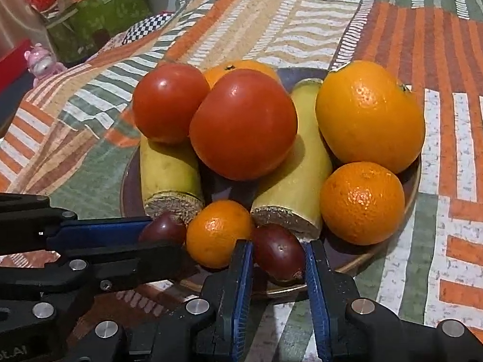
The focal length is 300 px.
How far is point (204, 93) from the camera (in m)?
0.144
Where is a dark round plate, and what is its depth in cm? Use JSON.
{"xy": [347, 258], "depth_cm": 12.7}
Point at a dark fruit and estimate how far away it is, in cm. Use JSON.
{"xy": [280, 255], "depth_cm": 11.6}
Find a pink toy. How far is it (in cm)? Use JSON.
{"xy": [41, 62], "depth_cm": 65.3}
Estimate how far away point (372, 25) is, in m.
0.289
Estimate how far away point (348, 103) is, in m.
0.132
